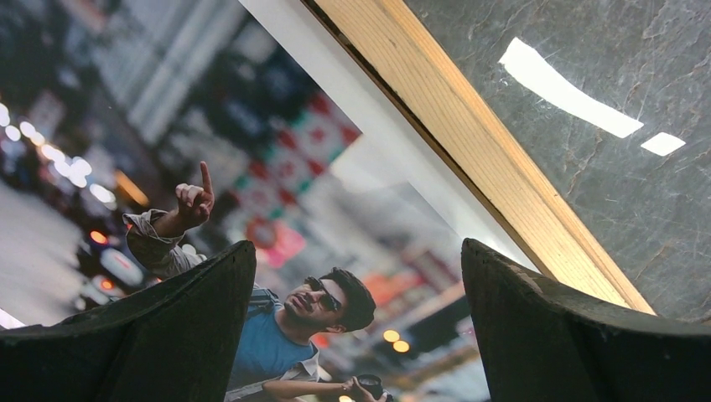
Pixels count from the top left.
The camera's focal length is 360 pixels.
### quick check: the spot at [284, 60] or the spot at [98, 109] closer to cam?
The spot at [284, 60]

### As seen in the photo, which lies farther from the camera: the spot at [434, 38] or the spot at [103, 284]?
The spot at [103, 284]

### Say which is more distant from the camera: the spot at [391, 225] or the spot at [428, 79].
The spot at [391, 225]

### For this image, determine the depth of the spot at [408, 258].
17.0 cm

